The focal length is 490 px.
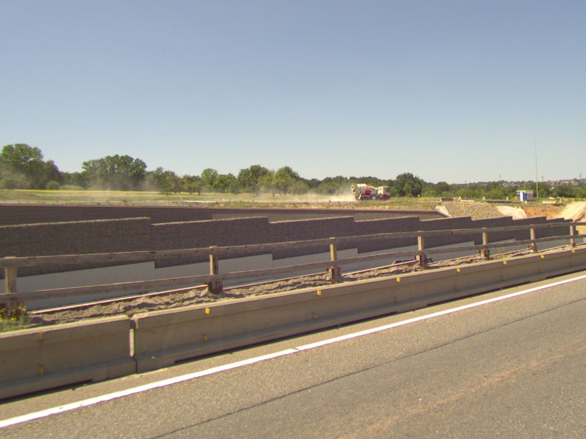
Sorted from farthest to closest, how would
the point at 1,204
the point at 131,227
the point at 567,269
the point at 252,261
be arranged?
the point at 1,204, the point at 252,261, the point at 131,227, the point at 567,269

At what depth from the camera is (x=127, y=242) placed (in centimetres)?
3458

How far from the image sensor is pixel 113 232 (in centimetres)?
3405

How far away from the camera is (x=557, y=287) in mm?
8423

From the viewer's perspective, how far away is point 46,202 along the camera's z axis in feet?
257

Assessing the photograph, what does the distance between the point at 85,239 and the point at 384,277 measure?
25.5 metres

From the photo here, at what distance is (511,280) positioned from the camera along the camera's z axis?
877 cm

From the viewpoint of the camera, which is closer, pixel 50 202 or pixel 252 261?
pixel 252 261

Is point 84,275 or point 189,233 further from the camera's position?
point 189,233

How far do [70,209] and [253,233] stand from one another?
48336 millimetres

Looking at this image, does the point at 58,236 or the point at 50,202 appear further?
the point at 50,202

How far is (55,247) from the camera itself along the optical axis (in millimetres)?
31926

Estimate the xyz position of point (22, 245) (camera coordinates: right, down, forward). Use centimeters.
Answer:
(-1636, 146, 3091)

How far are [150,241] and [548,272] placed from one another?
30.0 m

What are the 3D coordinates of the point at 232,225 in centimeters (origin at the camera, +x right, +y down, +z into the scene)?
(-479, 44, 3942)

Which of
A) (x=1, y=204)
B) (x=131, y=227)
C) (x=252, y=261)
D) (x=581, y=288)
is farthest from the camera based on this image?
(x=1, y=204)

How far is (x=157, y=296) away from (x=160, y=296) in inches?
21.0

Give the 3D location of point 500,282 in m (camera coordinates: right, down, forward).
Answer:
(3.72, 1.09, 8.57)

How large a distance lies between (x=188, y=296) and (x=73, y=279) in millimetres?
7343

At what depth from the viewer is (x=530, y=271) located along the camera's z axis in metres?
9.40

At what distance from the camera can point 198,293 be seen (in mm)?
36541

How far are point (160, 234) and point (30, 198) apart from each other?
4846cm

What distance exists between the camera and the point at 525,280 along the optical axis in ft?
29.8
